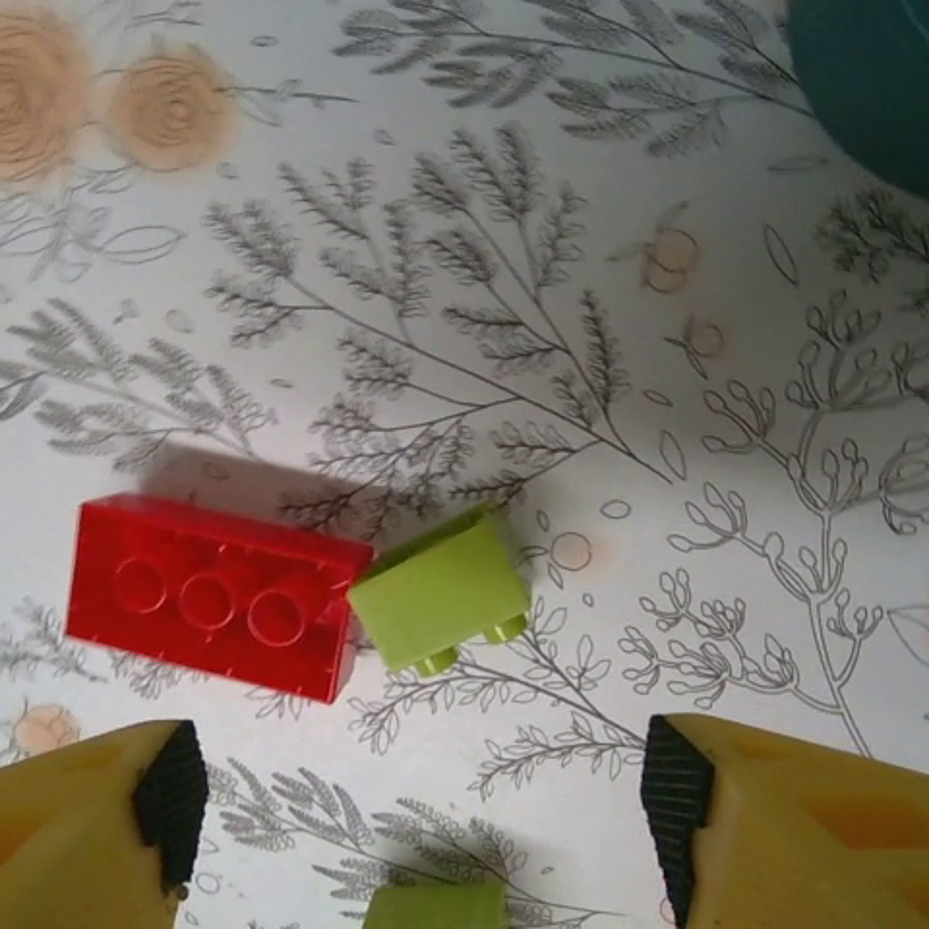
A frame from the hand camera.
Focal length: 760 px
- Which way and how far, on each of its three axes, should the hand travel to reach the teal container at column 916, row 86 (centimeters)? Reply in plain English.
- Should be 7.1 centimetres right, 7.6 centimetres up and 5.1 centimetres forward.
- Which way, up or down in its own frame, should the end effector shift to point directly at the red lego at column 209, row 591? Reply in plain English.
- In the gripper's frame, pointing straight at the red lego at column 209, row 591 requires the gripper to move down.
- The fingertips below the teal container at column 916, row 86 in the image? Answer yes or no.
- Yes.
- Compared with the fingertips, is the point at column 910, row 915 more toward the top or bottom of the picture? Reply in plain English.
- The point at column 910, row 915 is closer to the bottom edge than the fingertips.
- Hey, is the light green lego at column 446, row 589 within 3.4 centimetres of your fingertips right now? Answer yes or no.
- no
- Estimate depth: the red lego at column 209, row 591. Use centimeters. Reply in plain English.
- The camera is 16.4 centimetres from the red lego at column 209, row 591.
